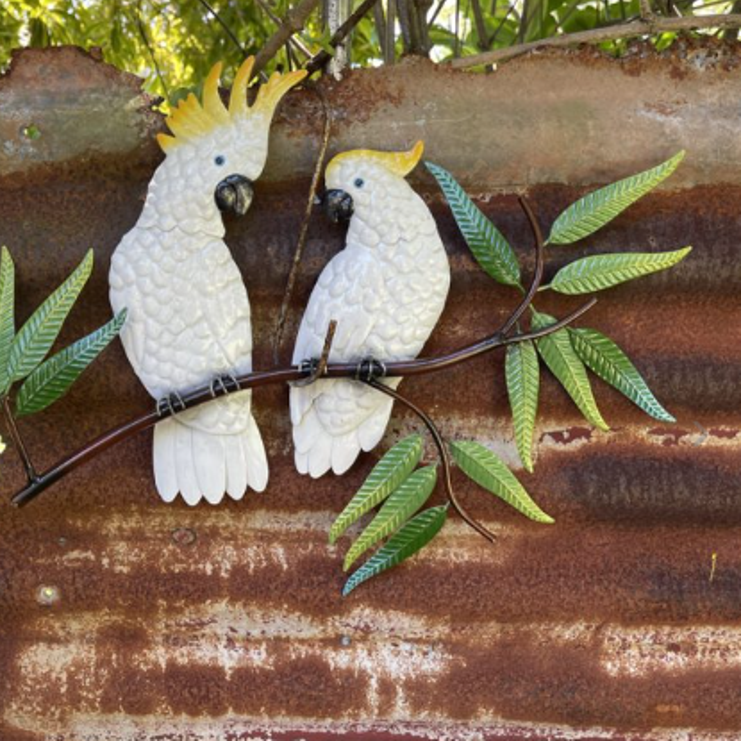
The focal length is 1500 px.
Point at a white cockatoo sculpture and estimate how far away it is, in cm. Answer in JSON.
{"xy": [199, 288], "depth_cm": 111.3}
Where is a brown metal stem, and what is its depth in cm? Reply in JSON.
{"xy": [441, 452], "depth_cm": 113.9}
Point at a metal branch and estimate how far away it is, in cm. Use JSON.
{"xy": [277, 379], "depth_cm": 111.3}
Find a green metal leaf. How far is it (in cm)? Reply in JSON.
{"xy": [0, 331], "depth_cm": 110.9}
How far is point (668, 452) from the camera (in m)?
1.166
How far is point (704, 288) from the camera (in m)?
1.158
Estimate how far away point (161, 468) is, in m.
1.140
